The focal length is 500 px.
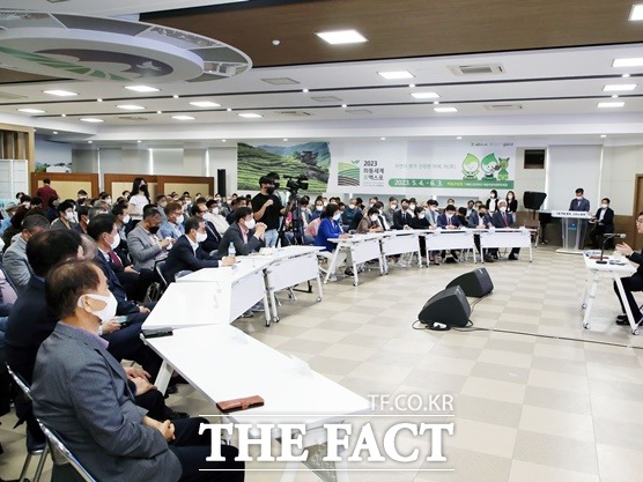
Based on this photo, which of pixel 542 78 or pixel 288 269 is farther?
pixel 542 78

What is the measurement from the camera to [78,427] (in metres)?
1.69

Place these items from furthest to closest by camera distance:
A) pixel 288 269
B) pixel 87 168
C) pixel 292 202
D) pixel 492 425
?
pixel 87 168, pixel 292 202, pixel 288 269, pixel 492 425

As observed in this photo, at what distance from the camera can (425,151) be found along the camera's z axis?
15.4m

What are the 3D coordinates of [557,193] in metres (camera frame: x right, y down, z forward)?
(7.34, -1.47, 15.33)

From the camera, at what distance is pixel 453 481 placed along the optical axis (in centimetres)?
282

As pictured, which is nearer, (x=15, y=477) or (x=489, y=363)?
(x=15, y=477)

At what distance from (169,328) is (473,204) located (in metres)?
12.1

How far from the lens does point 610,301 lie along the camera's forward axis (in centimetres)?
747

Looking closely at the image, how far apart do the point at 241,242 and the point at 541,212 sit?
38.4ft

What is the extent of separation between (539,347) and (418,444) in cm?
267

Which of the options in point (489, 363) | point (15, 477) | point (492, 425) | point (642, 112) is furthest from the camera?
point (642, 112)

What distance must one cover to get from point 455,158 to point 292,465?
14.2 m

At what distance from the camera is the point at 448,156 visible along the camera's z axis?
15.2 meters

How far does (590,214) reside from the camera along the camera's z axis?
1379cm

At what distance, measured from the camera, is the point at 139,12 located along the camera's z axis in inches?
225

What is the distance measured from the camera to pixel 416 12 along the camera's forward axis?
549 centimetres

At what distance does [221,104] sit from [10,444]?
10.4m

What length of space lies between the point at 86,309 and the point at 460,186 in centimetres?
1430

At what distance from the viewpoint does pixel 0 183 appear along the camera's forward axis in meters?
15.2

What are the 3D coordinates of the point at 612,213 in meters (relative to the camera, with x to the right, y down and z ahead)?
(8.17, -0.78, 13.85)

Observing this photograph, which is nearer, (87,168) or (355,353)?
(355,353)

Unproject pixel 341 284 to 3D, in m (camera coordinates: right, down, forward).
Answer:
(0.35, 0.76, 8.57)
